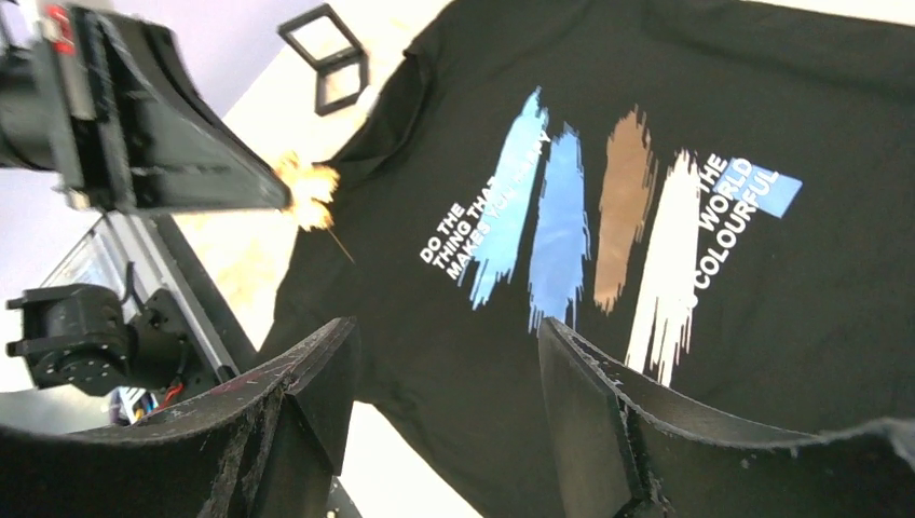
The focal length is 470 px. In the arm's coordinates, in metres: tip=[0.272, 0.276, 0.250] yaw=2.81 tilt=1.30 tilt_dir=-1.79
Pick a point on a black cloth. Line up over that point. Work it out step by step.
Black cloth: pixel (684, 130)
Going straight down, the gripper lands at: (565, 405)
Gap right in the picture ≈ 0.120 m
Gap up in the picture ≈ 0.213 m
Picture right, in the arm's axes = (cos(yaw), sin(yaw)) = (cos(2.81), sin(2.81)) = (-0.946, 0.326)
Picture up, in the arm's axes = (-sin(yaw), cos(yaw)) = (-0.326, -0.946)
Move = gap right × picture right + gap up × picture up = 0.120 × (-0.946, 0.326) + 0.213 × (-0.326, -0.946) = (-0.183, -0.162) m
Target = tip + move = (0.272, 0.276) + (-0.183, -0.162) = (0.089, 0.114) m
Distance to move = √((-0.183)² + (-0.162)²) = 0.244 m
Already lined up (within 0.02 m)? 0.244 ≥ 0.02, so no
